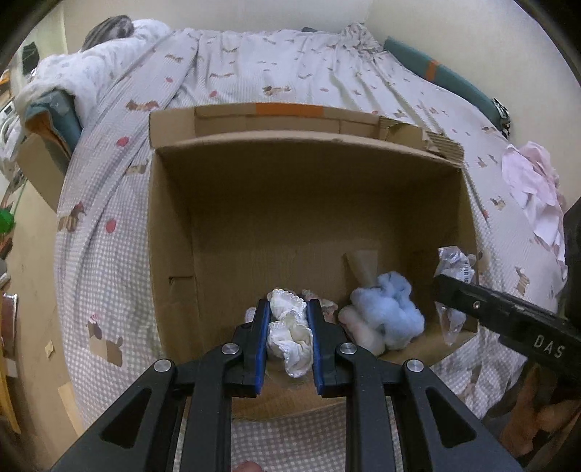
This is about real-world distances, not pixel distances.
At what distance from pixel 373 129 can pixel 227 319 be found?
34.6cm

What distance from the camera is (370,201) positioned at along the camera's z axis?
0.848ft

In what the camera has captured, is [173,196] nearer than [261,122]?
Yes

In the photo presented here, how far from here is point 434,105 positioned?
0.63 metres

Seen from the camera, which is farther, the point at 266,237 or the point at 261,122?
the point at 261,122

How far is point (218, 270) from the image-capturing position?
21.6cm

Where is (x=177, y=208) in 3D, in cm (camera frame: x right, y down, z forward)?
(-9.1, -3.2, 16.6)

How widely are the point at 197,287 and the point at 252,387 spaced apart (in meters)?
0.16

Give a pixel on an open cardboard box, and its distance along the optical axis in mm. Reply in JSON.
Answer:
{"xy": [174, 217], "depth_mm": 158}

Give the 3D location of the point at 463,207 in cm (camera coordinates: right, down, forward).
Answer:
(18.6, -4.2, 18.2)

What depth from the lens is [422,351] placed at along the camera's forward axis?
171 millimetres

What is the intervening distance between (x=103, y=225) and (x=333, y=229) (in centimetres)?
31.5

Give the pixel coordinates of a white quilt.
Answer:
[84, 69]

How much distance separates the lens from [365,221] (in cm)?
25.4

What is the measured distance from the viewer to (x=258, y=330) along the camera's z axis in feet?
0.30

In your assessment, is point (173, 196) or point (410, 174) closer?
point (173, 196)

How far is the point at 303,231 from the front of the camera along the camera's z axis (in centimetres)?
23.7

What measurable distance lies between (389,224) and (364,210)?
3.9cm

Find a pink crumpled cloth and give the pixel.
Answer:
(534, 188)

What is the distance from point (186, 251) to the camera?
0.19 m
